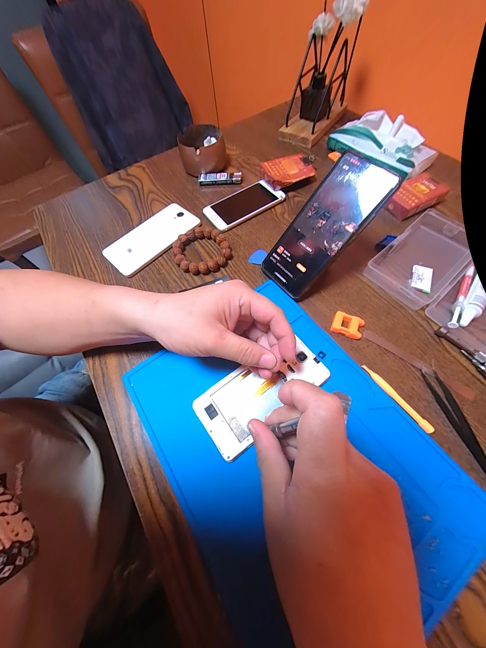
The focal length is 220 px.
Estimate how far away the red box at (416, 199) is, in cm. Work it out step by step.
Opposite edges: (388, 211), (443, 184)
Physical size across the line of sight ≈ 9.9 cm
Size in pixels = √((443 - 388)² + (211 - 184)²) = 61 px
Depth = focal length · physical size / size in pixels = 220 · 9.9 / 61 = 35.7 cm
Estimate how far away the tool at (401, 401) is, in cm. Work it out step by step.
Opposite edges: (365, 365), (433, 433)
Physical size across the line of sight ≈ 10.2 cm
Size in pixels = √((433 - 365)² + (433 - 365)²) = 96 px
Depth = focal length · physical size / size in pixels = 220 · 10.2 / 96 = 23.4 cm
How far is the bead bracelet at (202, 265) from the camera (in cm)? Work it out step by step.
Opposite edges: (172, 250), (231, 250)
Physical size across the line of sight ≈ 9.0 cm
Size in pixels = 231 - 172 = 59 px
Depth = focal length · physical size / size in pixels = 220 · 9.0 / 59 = 33.6 cm
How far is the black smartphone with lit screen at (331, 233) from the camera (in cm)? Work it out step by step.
Opposite edges: (376, 163), (276, 284)
Physical size across the line of sight ≈ 19.1 cm
Size in pixels = √((376 - 276)² + (284 - 163)²) = 157 px
Depth = focal length · physical size / size in pixels = 220 · 19.1 / 157 = 26.8 cm
